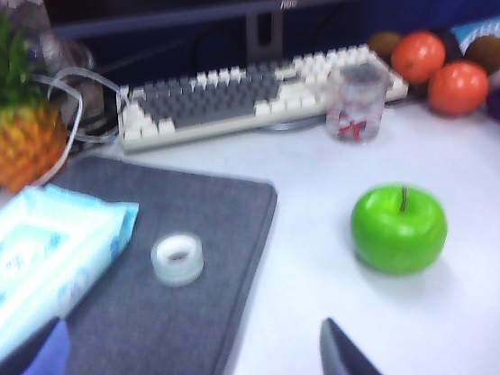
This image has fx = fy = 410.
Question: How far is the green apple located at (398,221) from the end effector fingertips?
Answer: approx. 11.2 inches

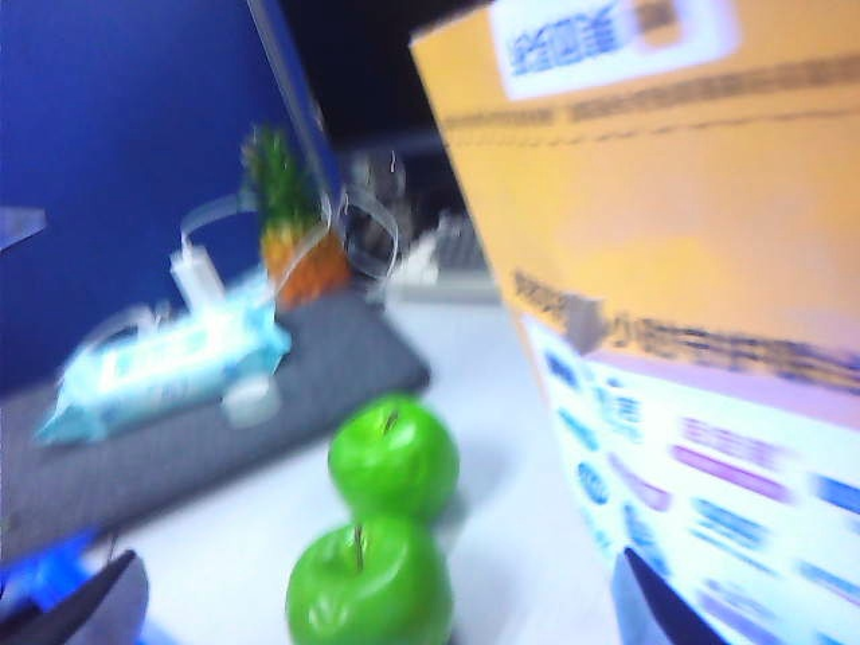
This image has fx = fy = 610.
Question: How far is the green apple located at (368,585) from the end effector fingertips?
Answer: approx. 7.7 inches

